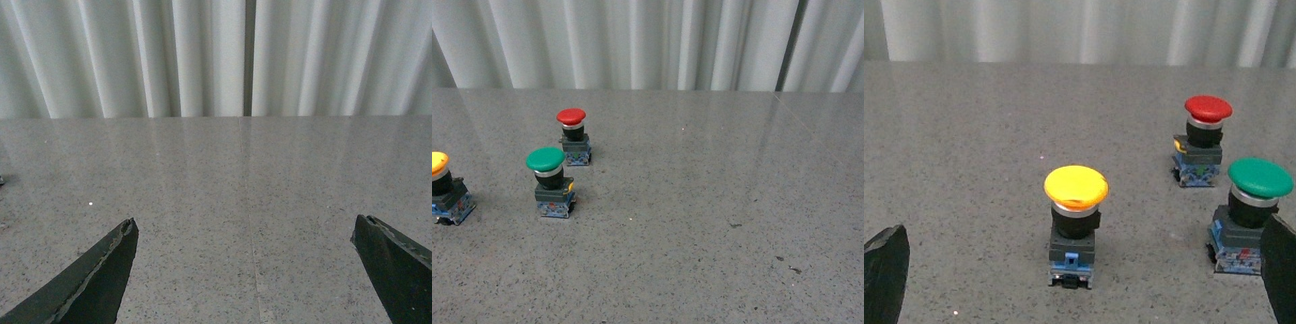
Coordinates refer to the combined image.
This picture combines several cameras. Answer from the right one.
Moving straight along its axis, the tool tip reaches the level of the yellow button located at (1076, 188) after 13 centimeters.
